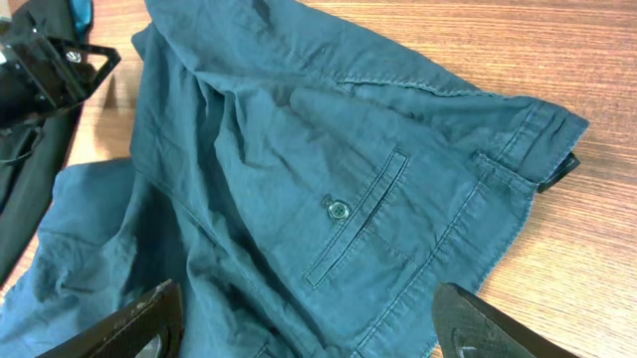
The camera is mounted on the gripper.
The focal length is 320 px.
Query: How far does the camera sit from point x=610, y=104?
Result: In camera coordinates, point x=610, y=104 has a depth of 0.227 m.
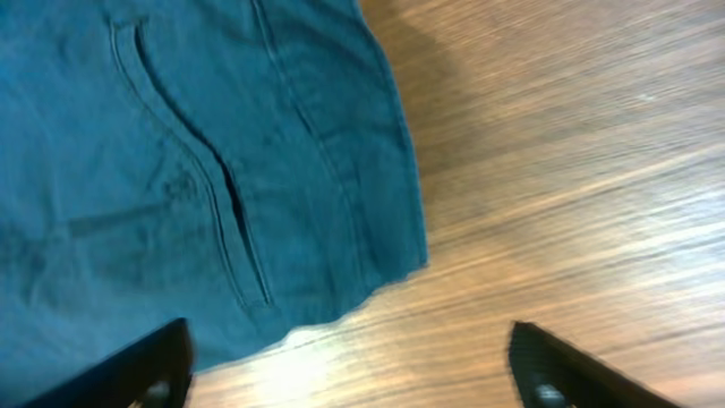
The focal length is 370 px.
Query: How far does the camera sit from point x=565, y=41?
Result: In camera coordinates, point x=565, y=41 has a depth of 0.141 m.
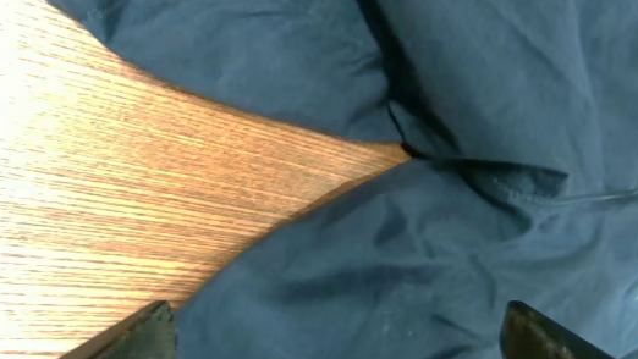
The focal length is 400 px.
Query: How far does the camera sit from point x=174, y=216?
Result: In camera coordinates, point x=174, y=216 has a depth of 0.159 m.
